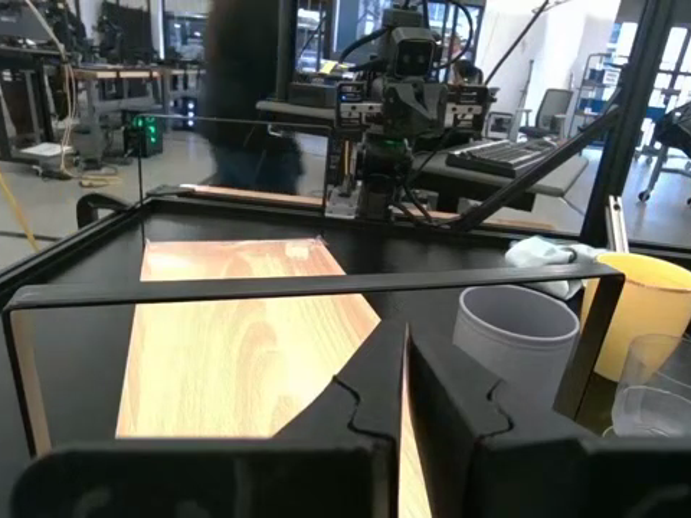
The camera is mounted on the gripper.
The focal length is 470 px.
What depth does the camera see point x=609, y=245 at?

Roughly 68.5 centimetres

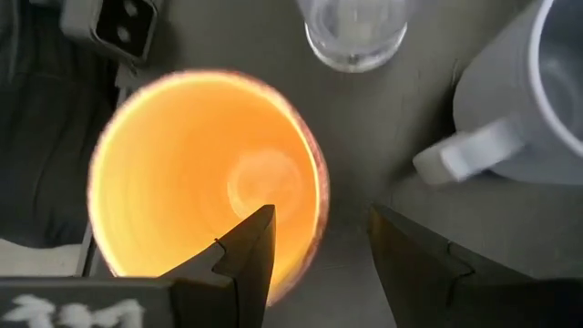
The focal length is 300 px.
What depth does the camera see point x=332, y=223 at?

Roughly 19.4 centimetres

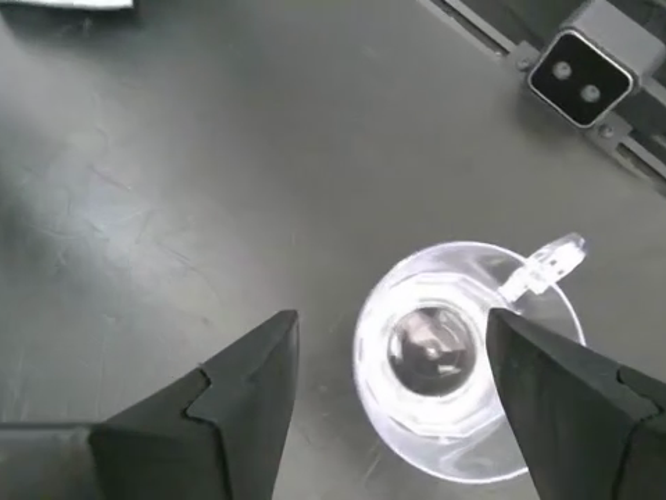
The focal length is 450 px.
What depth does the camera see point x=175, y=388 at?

Roughly 6.8 centimetres

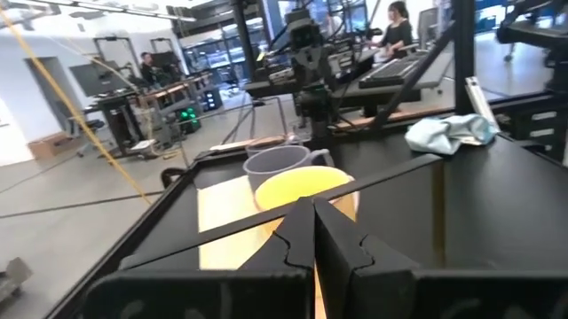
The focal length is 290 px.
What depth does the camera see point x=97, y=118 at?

Roughly 455.4 centimetres

